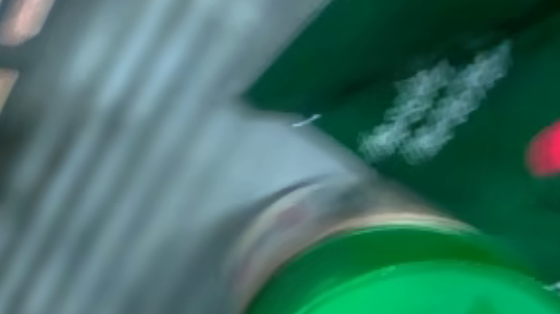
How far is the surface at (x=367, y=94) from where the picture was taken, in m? About 0.172 meters.
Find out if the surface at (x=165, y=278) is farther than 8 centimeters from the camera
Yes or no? Yes
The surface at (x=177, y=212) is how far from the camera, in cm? The surface at (x=177, y=212) sits about 17.9 centimeters away.
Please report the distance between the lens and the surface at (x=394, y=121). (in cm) The surface at (x=394, y=121) sits about 17.1 centimeters away.
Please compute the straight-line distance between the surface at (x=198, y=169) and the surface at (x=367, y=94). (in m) 0.051 meters
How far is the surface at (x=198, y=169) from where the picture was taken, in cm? I'd estimate 17.8 centimeters.
